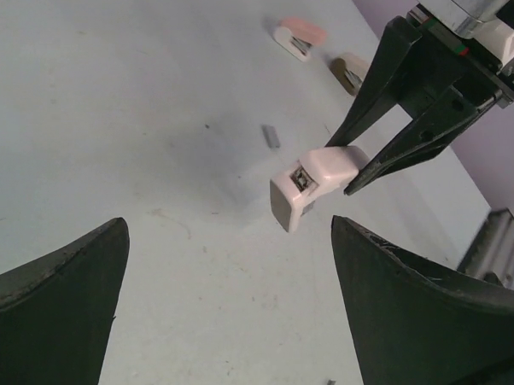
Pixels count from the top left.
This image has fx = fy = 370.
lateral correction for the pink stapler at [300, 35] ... Right
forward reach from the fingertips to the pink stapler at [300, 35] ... 393 mm
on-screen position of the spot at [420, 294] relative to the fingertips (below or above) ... Below
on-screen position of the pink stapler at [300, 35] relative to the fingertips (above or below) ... Above
